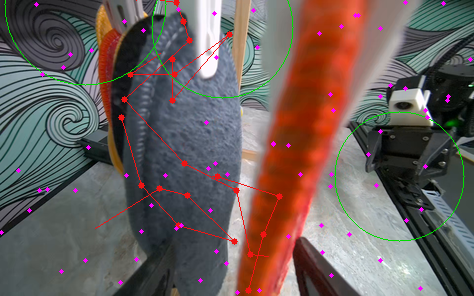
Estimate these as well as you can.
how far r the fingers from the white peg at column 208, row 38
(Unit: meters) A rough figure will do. ~0.10 m
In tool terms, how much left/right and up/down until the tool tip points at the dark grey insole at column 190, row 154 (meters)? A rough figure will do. left by 0.02 m, up by 0.05 m
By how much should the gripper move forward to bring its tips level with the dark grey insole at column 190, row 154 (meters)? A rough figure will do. ~0.01 m
